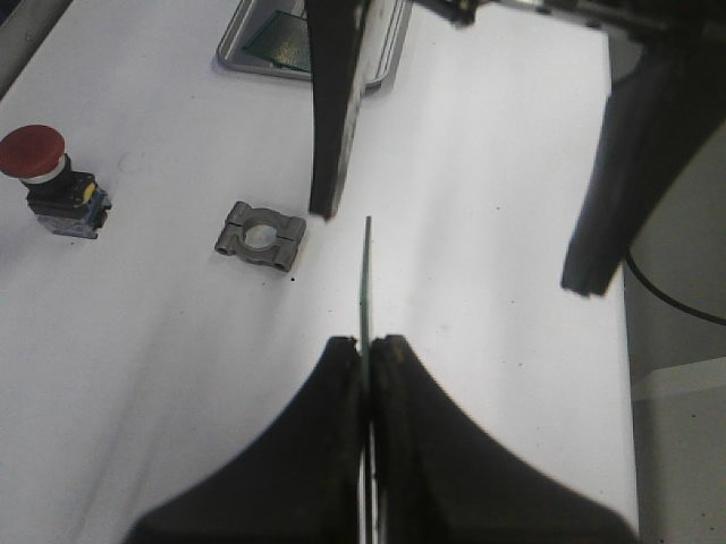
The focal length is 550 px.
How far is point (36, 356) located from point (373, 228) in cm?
22.6

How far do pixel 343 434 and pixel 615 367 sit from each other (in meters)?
0.300

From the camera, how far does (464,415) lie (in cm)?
8.8

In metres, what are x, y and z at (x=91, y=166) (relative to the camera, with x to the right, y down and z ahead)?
(-0.203, -0.060, 0.418)

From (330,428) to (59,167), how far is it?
0.319 metres

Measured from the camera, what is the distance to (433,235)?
38.5 centimetres

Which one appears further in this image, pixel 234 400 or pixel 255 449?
pixel 234 400

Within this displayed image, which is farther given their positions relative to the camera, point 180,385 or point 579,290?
point 180,385

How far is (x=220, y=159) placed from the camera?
421 millimetres

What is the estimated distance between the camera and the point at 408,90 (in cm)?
45.9

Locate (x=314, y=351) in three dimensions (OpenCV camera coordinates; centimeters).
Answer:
(-3.0, 6.5, 34.2)

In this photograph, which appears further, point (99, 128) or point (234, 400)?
point (99, 128)

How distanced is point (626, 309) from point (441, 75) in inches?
9.34

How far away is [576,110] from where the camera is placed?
0.445 meters

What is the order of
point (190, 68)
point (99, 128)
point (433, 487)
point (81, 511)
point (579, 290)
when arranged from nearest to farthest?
point (433, 487) < point (579, 290) < point (81, 511) < point (99, 128) < point (190, 68)

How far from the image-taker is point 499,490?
0.207 ft

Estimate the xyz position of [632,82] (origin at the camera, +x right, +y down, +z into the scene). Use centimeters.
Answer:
(8.3, -5.1, 17.4)

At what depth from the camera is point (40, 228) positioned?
1.275ft

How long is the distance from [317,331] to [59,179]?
18.3 centimetres

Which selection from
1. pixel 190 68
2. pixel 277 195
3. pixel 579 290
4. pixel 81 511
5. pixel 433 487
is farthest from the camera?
pixel 190 68

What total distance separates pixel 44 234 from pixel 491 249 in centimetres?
30.7

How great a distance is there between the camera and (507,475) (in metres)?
0.067

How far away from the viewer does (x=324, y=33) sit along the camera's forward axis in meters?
0.147
